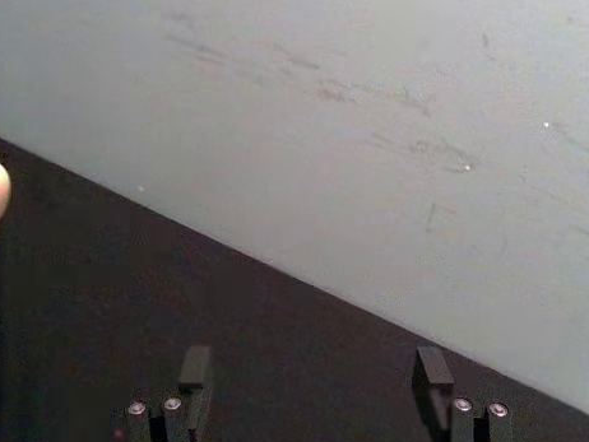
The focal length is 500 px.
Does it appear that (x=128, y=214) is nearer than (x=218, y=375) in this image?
No

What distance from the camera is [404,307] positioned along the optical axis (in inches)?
17.65

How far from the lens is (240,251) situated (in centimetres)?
47.5

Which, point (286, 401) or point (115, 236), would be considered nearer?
point (286, 401)

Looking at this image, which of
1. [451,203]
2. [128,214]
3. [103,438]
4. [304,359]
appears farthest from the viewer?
[128,214]

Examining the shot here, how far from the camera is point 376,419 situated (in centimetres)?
34.6

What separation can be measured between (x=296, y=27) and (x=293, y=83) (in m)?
0.043

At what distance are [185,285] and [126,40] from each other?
0.220 meters

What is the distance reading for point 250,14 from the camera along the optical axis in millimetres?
392

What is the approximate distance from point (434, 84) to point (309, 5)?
112 mm

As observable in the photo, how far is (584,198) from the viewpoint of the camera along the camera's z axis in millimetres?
373

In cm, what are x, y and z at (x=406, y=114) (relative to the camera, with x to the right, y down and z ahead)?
(8.6, -8.3, 38.7)

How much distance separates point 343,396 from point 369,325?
3.41 inches

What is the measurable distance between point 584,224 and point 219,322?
0.284 metres

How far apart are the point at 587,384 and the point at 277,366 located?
0.887ft

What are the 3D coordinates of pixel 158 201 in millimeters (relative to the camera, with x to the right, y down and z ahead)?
(-130, -19, 481)

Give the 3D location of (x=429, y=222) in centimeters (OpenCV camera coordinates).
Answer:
(11.0, 0.1, 41.4)

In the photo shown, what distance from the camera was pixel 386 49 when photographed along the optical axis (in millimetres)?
373

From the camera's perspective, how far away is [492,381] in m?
0.418

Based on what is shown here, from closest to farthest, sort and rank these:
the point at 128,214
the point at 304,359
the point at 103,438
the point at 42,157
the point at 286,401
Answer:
1. the point at 103,438
2. the point at 286,401
3. the point at 304,359
4. the point at 128,214
5. the point at 42,157

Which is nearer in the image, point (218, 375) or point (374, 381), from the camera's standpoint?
point (218, 375)

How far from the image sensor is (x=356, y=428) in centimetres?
33.4

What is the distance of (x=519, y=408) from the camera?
40.2 centimetres
